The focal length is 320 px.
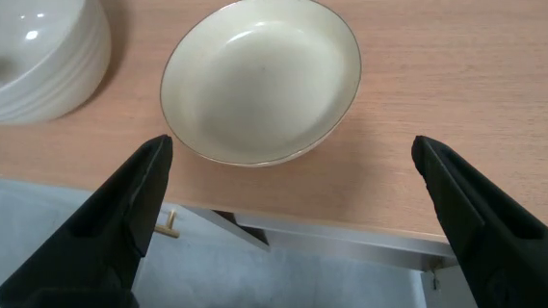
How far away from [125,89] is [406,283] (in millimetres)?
875

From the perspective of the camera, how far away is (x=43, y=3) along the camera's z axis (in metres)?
0.298

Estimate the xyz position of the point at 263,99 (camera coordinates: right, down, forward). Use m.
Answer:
(-0.008, -0.042, 0.241)

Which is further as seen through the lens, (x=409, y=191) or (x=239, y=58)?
(x=239, y=58)

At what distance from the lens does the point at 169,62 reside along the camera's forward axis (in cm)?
24.4

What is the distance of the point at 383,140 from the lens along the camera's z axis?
0.210 m

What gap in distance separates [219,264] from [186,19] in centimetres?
80.4

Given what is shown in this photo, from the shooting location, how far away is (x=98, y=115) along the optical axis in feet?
0.906

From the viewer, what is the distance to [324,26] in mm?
237

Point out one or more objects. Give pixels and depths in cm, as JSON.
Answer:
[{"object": "dish", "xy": [261, 80], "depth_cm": 24.7}]

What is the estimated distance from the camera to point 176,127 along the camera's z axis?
0.745 feet

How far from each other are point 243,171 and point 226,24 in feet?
0.410

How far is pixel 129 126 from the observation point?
265 mm

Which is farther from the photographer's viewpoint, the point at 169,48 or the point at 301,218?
the point at 169,48

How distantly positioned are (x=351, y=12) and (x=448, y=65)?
8.8cm

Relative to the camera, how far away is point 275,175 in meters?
0.218

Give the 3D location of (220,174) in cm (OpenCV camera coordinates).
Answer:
(-3.9, 1.5, 22.8)
